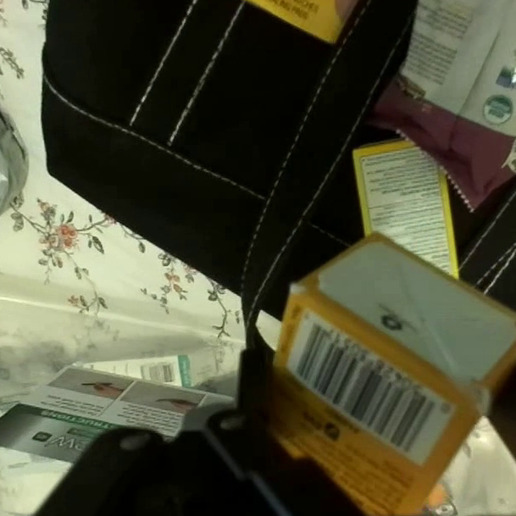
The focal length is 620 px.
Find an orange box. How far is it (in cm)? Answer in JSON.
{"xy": [399, 348], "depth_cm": 13.1}
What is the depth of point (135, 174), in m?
0.355
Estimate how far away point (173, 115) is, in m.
0.349
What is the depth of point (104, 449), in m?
0.111
